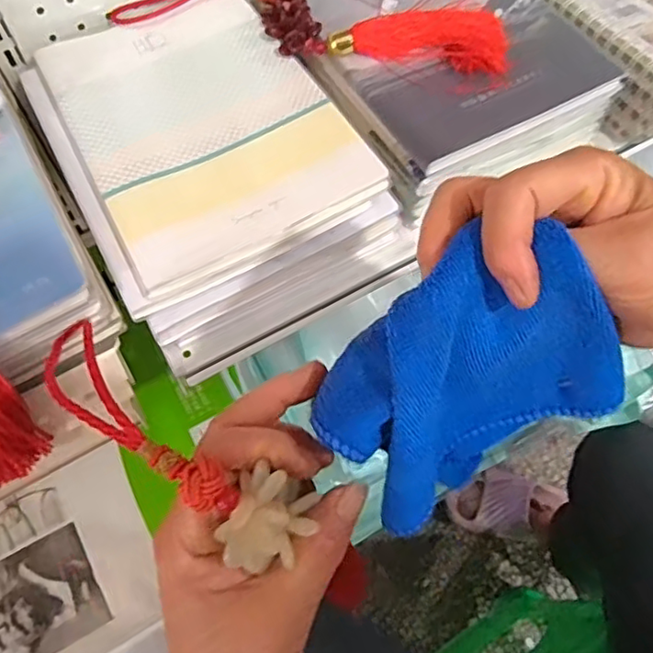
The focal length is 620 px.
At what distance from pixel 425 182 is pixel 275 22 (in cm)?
17.8

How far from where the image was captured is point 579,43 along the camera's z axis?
0.466 m

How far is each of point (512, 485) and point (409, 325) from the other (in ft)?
3.002

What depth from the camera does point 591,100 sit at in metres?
0.470

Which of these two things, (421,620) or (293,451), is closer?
(293,451)

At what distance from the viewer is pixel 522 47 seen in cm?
46.2

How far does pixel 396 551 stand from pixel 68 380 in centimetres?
81.1

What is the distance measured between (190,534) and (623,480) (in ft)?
1.714

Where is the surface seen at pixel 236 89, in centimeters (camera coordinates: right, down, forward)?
(-6.9, -18.1, 45.4)

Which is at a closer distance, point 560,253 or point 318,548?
point 560,253

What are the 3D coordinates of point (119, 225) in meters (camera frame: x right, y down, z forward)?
(-0.136, -0.067, 0.394)

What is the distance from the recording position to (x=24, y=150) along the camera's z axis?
0.413 meters

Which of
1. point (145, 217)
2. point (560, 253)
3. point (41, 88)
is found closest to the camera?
point (560, 253)

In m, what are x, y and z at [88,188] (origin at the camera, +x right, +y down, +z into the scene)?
(-0.164, -0.095, 0.409)

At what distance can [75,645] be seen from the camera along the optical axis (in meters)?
0.498

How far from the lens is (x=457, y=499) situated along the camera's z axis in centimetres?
109.2

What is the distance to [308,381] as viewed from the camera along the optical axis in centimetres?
27.7

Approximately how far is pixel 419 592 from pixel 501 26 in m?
0.880

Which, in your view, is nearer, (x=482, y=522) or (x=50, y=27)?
(x=50, y=27)

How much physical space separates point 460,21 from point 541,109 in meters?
0.095

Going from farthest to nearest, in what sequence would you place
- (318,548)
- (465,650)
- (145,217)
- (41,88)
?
(465,650), (41,88), (145,217), (318,548)

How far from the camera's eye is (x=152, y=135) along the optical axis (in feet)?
1.429

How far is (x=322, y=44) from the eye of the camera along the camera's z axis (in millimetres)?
457
